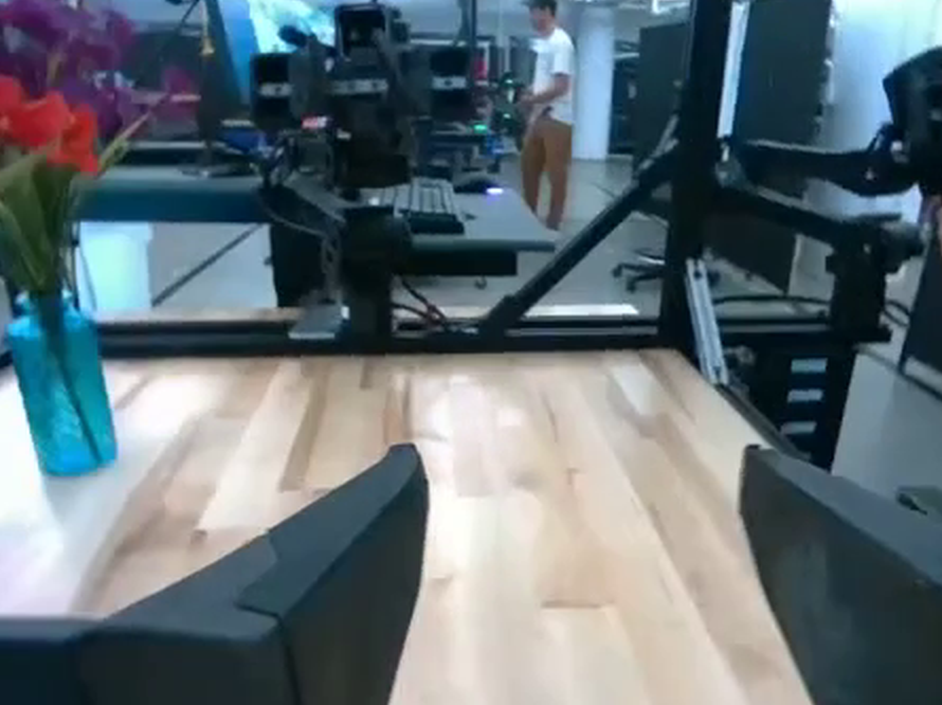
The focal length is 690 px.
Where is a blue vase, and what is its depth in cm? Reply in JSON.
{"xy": [51, 331], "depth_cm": 48.7}
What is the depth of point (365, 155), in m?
0.648
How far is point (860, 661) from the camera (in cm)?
7.6
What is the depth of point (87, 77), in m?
0.439
